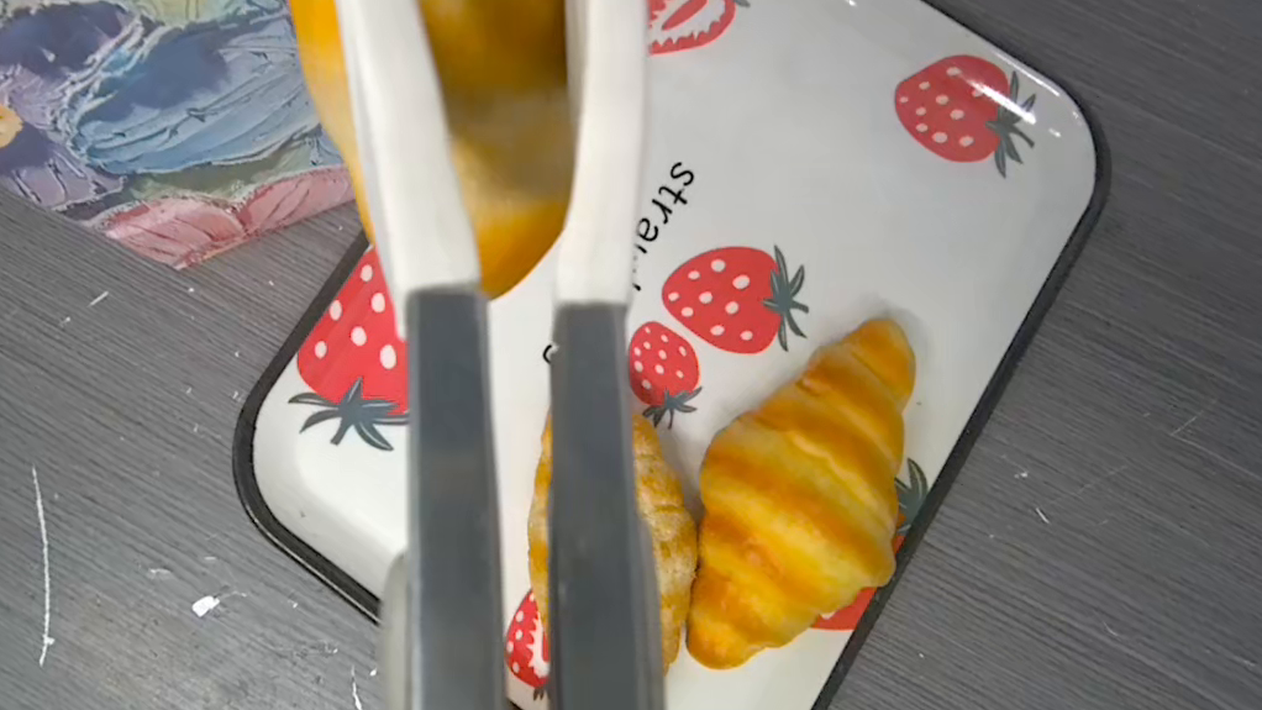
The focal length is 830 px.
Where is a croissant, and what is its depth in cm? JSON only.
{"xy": [803, 462], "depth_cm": 32.0}
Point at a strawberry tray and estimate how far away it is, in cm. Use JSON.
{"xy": [877, 169], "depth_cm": 38.3}
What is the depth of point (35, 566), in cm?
36.6
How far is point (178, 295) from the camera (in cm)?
38.2
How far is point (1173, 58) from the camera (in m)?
0.391
